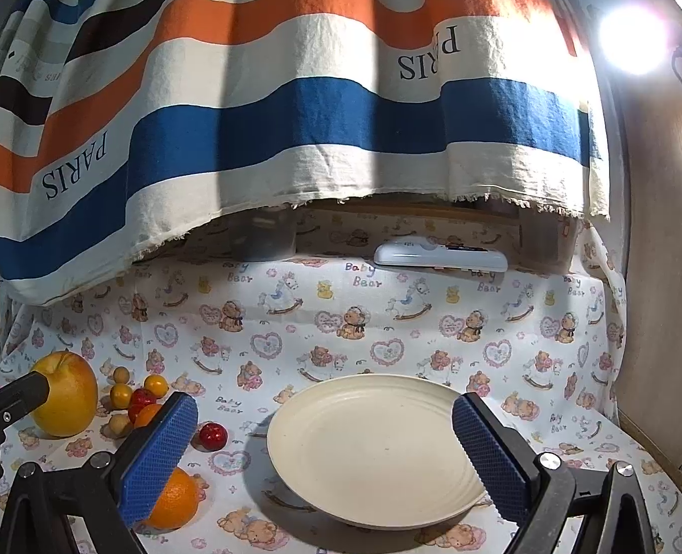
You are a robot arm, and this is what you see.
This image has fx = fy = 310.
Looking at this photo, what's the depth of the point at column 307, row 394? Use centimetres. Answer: About 28.5 cm.
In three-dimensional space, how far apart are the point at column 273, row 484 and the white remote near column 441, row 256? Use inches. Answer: About 10.1 in.
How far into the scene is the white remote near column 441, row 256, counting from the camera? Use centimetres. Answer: About 29.8 cm.
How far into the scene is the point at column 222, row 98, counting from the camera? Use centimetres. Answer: About 25.0 cm.
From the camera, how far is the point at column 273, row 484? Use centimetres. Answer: About 19.2 cm.
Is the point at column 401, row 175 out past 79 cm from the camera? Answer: Nope.
